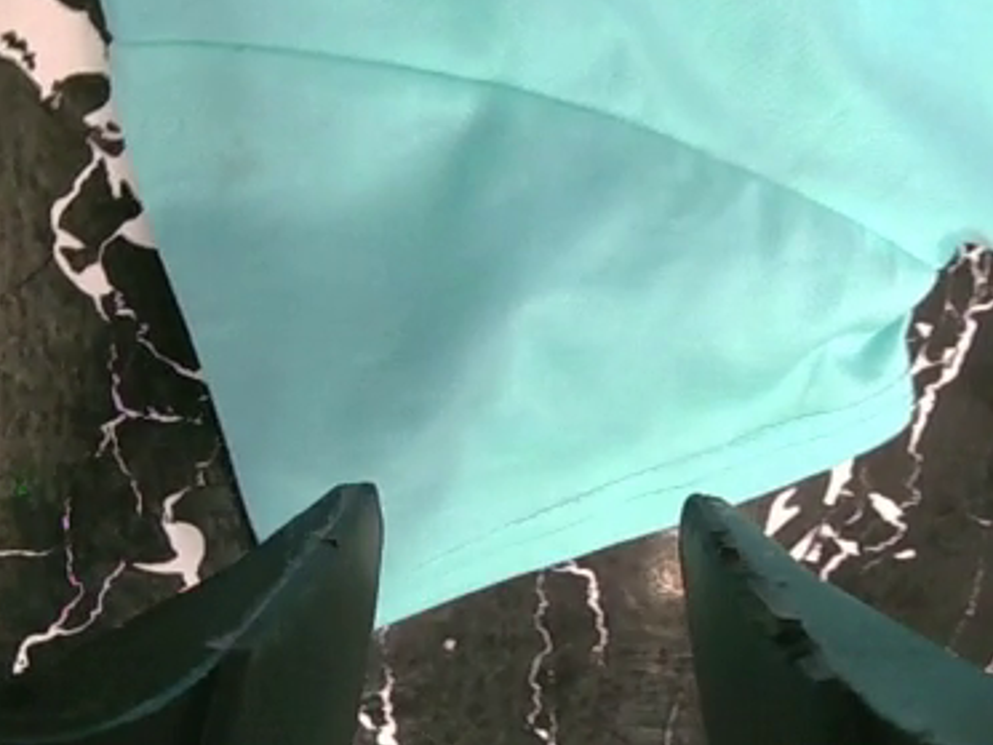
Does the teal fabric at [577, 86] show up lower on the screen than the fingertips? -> No.
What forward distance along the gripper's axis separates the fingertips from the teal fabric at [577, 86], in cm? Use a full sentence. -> In the pointing direction, the distance still to close between the jaws and the teal fabric at [577, 86] is 9.6 cm.
